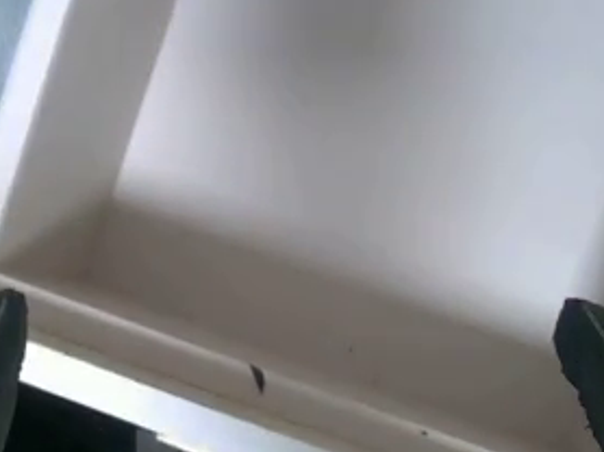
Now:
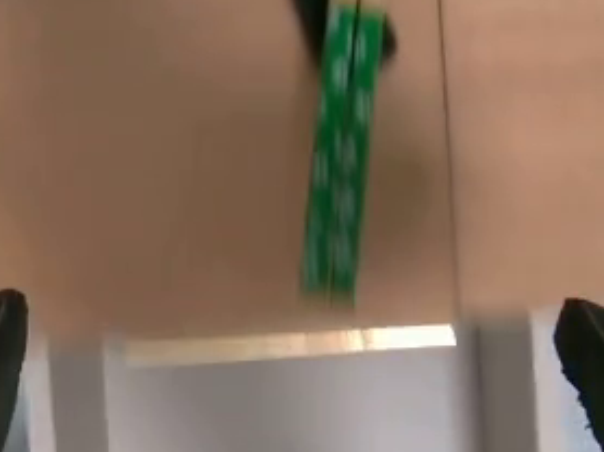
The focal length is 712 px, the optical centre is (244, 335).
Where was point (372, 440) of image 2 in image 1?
[498, 148]
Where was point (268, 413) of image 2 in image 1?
[378, 67]
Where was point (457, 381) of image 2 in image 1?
out of view
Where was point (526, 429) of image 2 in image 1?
out of view
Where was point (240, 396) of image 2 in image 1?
[351, 31]
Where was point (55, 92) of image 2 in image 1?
out of view
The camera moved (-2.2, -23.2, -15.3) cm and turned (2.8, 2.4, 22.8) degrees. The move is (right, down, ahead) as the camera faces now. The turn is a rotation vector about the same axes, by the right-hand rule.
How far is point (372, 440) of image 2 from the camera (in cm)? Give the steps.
In image 1: (498, 148)
Lens distortion: small
With the camera's turn undone = (498, 148) rotated by (-2.8, -2.4, -22.8) degrees = (380, 110)
Disparity in y = 110 - 440 = -330 px
Pixels from centre = 110 - 335 = -225 px
Depth = (focal length · move down - pixels from centre · move ahead) / disparity = (712 · (-23.2) - (-225) · (-15.3)) / (-330) = (-16518.4 - 3442.5) / (-330) = -19960.9 / (-330) = 60.5 cm
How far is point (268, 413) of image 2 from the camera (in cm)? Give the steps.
In image 1: (378, 67)
Lens distortion: small
With the camera's turn undone = (378, 67) rotated by (-2.8, -2.4, -22.8) degrees = (241, 82)
Disparity in y = 82 - 413 = -331 px
Pixels from centre = 82 - 335 = -253 px
Depth = (focal length · move down - pixels from centre · move ahead) / disparity = (712 · (-23.2) - (-253) · (-15.3)) / (-331) = (-16518.4 - 3870.9) / (-331) = -20389.3 / (-331) = 61.6 cm
